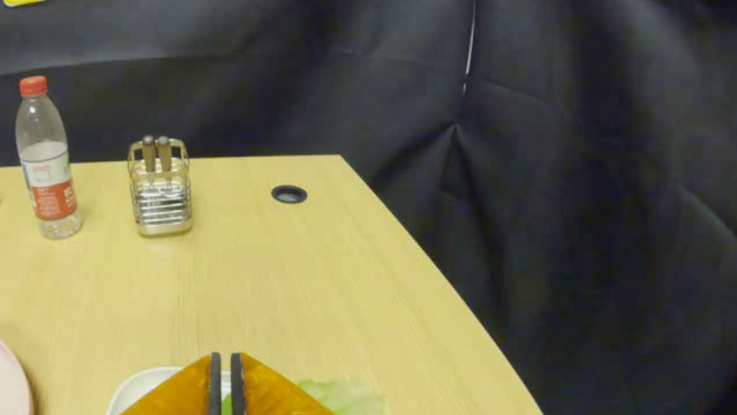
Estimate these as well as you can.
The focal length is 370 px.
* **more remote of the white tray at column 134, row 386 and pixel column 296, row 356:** pixel column 296, row 356
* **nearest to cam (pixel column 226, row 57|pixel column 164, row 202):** pixel column 164, row 202
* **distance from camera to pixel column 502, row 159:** 81.3cm
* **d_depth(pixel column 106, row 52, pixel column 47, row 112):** 26.3cm
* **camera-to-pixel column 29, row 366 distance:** 19.3cm
